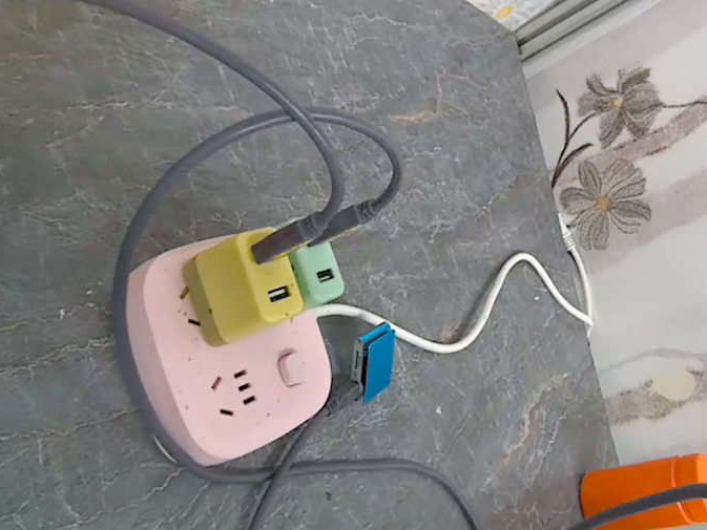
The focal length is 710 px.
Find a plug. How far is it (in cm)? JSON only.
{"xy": [246, 293], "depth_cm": 30.4}
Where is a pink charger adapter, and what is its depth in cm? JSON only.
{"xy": [231, 398], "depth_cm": 33.1}
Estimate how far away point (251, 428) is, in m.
0.335
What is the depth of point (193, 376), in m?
0.318
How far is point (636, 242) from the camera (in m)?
0.806
